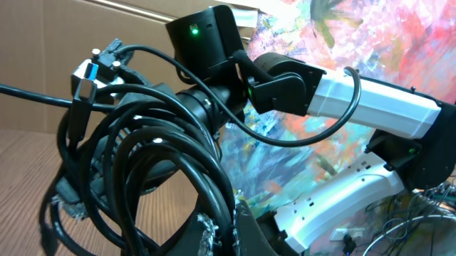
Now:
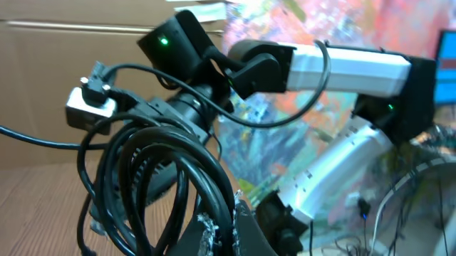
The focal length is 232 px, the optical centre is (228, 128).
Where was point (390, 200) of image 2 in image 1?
[377, 243]
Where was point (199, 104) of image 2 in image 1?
moved
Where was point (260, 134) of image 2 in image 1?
[263, 149]
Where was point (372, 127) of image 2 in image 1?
[386, 167]
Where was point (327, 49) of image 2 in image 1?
[359, 79]
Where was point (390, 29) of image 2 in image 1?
[413, 73]
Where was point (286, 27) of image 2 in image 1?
[312, 49]
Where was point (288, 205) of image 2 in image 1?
[283, 230]
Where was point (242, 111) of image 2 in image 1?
[250, 122]
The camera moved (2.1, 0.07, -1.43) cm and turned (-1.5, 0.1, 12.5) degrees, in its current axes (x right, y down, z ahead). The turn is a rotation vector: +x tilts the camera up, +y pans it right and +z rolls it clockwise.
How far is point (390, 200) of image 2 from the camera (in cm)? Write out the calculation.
Match in image 1: (377, 243)
Lens distortion: small
Corrected for the turn = (377, 243) rotated by (1.5, -0.1, -12.5) degrees = (395, 201)
Parallax in x = 395 − 390 = 5 px, too small to triangulate
Estimated depth ≈ 121.7 cm
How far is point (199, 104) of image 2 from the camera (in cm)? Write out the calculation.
Match in image 1: it moved, so can't triangulate
Estimated depth ≈ 25.2 cm
